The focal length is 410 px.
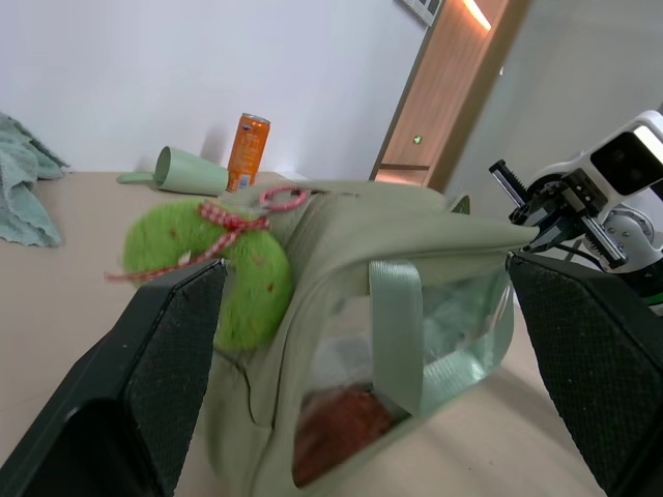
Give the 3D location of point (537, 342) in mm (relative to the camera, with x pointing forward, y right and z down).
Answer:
(90, 45, 20)

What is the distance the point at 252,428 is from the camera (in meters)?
0.16

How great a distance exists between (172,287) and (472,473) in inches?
13.46

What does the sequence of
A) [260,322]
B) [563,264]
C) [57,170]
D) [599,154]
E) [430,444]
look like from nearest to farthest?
[563,264] < [260,322] < [599,154] < [430,444] < [57,170]

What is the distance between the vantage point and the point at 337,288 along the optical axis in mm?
148

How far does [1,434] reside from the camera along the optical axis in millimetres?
232

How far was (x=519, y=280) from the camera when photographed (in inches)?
3.93

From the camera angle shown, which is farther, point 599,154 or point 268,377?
point 599,154

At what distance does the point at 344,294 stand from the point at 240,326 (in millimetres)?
39

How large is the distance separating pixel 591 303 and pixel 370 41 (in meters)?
1.07

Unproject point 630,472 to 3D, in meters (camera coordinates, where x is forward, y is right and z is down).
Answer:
(0.063, 0.046, 0.034)

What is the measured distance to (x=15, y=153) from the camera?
0.46m

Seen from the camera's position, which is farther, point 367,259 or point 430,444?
point 430,444

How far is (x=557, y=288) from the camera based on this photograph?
0.268 feet

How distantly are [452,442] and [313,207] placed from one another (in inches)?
11.26

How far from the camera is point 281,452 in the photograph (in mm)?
156

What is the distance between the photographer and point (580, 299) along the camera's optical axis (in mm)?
74

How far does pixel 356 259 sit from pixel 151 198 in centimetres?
53.7

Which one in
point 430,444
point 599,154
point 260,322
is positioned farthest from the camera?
point 430,444

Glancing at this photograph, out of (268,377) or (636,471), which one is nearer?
(636,471)

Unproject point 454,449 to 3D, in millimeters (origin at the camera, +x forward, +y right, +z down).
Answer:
(350, 104, 172)

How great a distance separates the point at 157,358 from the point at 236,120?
0.79m

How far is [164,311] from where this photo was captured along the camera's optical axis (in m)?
0.07
